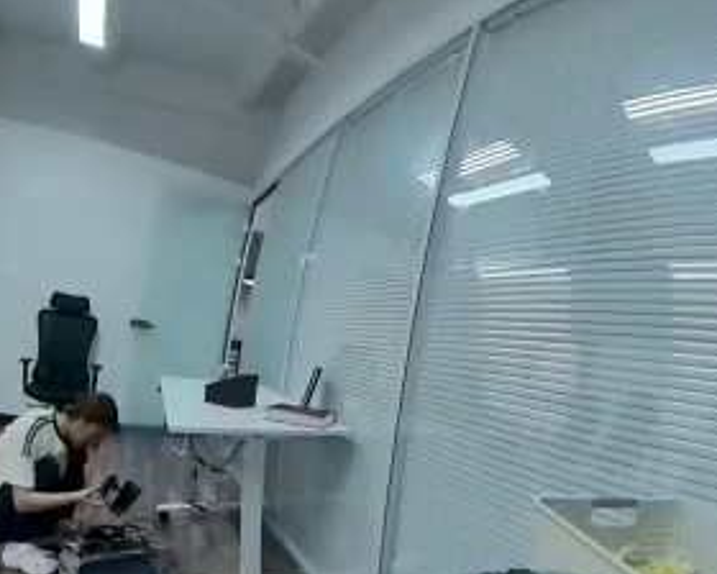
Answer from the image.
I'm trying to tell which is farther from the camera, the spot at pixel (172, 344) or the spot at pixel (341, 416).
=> the spot at pixel (172, 344)
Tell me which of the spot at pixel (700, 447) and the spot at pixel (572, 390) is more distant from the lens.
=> the spot at pixel (572, 390)
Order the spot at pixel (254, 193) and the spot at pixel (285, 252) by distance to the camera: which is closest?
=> the spot at pixel (285, 252)
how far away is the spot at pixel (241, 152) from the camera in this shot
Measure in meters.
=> 4.18 metres
